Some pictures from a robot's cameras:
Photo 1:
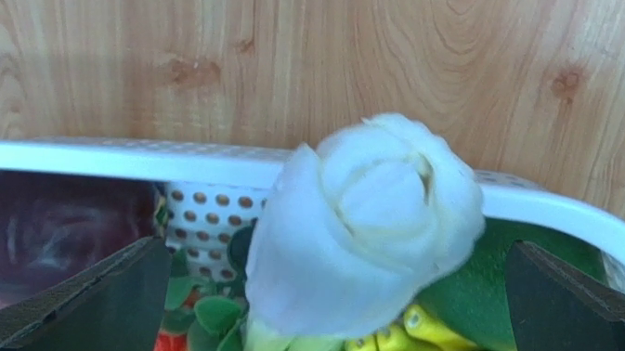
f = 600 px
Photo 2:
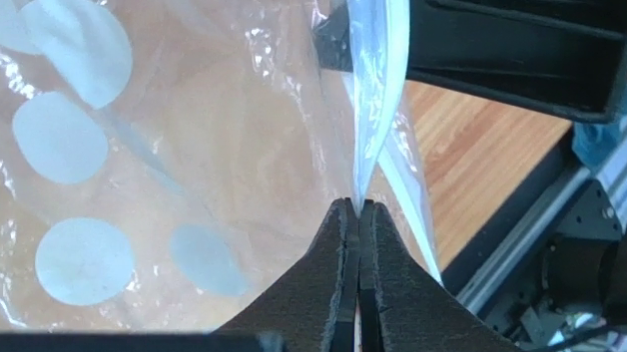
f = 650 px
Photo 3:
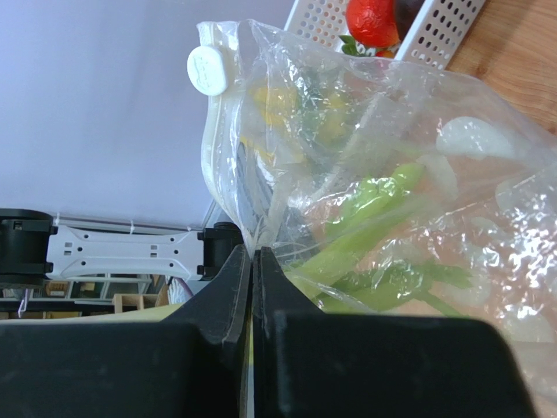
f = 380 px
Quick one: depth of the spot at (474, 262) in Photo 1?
The depth is 21.8 centimetres.

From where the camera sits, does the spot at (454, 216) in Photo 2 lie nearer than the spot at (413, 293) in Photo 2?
no

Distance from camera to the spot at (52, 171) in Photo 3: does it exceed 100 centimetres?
no

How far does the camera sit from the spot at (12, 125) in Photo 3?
I'd say 63.5 centimetres.

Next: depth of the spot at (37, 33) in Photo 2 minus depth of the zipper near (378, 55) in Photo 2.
It's 20.0 centimetres deeper.

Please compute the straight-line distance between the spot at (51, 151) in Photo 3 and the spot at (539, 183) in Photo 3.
~75.7 centimetres

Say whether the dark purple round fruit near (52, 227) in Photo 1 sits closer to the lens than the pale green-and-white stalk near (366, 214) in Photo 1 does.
no

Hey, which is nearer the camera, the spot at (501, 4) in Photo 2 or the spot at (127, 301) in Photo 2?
I'd say the spot at (501, 4) in Photo 2.

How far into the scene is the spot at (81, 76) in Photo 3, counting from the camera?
About 60.9 centimetres from the camera.

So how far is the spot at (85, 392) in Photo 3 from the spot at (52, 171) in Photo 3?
Close to 83.1 centimetres.

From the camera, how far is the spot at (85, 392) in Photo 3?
Maybe 2.9 centimetres.

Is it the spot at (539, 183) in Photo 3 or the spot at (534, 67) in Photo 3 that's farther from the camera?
That would be the spot at (534, 67) in Photo 3.

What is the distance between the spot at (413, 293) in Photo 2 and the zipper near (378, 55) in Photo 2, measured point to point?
About 5.8 centimetres apart.

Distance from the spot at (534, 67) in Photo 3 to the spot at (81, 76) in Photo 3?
It comes to 62.7 centimetres.

